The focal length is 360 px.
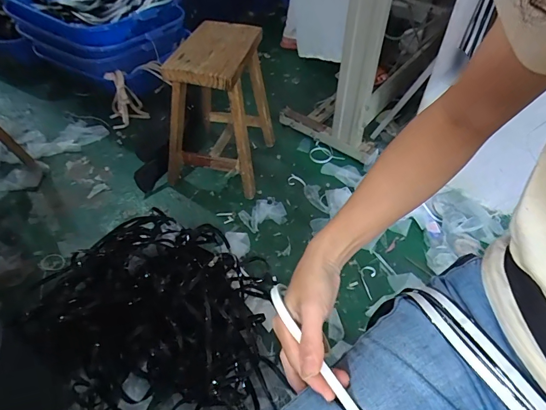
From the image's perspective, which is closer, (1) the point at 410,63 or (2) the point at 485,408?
(2) the point at 485,408

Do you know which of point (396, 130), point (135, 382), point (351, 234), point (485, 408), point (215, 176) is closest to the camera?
point (485, 408)

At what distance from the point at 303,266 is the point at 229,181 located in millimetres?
964

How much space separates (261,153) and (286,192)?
8.00 inches

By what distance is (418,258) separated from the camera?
1.09 metres

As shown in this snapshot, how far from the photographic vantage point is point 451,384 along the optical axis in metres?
0.30

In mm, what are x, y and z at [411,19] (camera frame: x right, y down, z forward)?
(617, -825, 1622)

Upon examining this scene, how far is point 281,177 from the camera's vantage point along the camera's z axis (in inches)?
52.02

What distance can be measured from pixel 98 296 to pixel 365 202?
0.79m

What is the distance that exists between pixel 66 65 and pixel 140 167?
646 mm

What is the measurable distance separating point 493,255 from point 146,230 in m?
0.95

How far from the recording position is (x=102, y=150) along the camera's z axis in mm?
1427

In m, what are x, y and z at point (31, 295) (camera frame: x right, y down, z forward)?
(-0.606, 0.228, 0.914)

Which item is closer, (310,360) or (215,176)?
(310,360)

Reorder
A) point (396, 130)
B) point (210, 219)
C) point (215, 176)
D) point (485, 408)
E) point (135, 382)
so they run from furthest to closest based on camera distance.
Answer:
1. point (396, 130)
2. point (215, 176)
3. point (210, 219)
4. point (135, 382)
5. point (485, 408)

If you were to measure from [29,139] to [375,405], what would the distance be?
1.61 meters

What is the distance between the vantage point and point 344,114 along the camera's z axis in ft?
4.12

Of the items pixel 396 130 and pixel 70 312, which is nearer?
pixel 70 312

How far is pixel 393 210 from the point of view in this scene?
1.221 feet

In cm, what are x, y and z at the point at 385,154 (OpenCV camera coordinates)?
(11.7, -5.2, 37.9)

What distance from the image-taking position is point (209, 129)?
1.40 m

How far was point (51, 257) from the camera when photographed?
1.08m

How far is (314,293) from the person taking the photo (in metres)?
0.33
